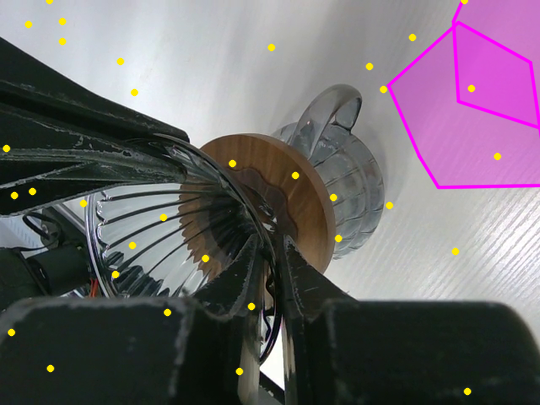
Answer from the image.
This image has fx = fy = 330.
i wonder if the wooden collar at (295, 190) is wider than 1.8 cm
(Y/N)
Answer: Y
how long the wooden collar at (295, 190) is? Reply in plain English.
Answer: From one end to the other, the wooden collar at (295, 190) is roughly 7.3 cm.
